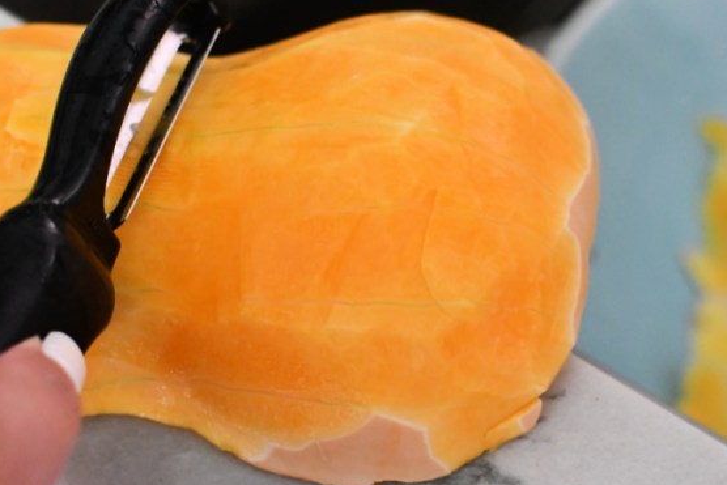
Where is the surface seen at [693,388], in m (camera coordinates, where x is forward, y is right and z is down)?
(0.67, 0.21, 0.09)

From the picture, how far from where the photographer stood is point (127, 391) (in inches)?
13.9

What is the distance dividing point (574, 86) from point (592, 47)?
31mm

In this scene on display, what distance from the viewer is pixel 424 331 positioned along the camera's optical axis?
32 centimetres

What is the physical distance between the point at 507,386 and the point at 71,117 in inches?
6.2

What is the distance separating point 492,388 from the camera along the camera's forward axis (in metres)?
0.33

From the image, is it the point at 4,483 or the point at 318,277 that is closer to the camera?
the point at 4,483

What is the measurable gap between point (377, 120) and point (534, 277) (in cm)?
7

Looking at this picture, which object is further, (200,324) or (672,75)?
(672,75)

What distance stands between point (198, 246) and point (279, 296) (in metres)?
0.03

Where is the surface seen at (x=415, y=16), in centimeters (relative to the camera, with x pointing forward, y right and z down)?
(37, 2, -8)

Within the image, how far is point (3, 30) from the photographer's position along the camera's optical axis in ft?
1.29

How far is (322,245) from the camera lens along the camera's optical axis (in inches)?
12.5

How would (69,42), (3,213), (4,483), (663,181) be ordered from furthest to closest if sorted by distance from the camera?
(663,181)
(69,42)
(3,213)
(4,483)

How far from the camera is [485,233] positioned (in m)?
0.32

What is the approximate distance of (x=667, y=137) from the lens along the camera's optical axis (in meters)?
0.76

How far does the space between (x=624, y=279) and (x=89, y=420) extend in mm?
429

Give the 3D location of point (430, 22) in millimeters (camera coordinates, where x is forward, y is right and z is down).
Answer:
(368, 23, -77)

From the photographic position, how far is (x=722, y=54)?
0.77 m

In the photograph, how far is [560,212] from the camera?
341mm

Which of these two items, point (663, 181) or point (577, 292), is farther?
point (663, 181)

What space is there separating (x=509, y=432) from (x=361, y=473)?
5cm

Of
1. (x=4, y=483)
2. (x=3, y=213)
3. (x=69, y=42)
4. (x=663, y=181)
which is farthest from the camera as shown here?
(x=663, y=181)
